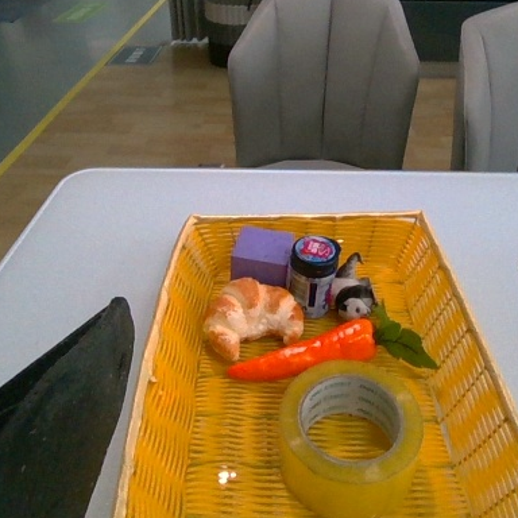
Input: Which side of the tape do I nudge, right or left, so it ends up farther from the middle of the image?
Output: left
Input: In a right-to-left scan of the image, is the tape met after or before the midpoint?
Output: before
